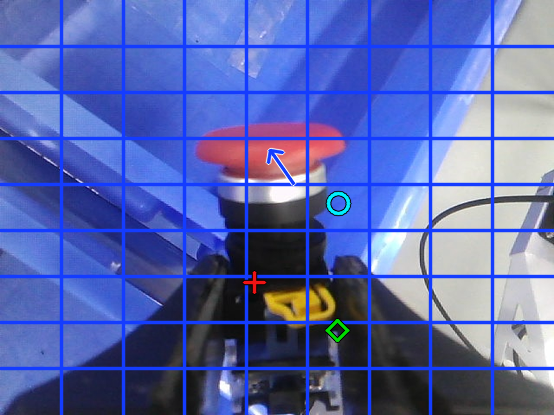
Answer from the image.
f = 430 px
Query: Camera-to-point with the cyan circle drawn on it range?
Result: 32.0 cm.
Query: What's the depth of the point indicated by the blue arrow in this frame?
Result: 10.6 cm.
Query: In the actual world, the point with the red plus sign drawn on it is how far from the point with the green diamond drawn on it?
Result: 2.6 cm.
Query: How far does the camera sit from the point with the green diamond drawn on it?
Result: 11.6 cm.
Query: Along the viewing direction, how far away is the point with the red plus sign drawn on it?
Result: 11.5 cm.
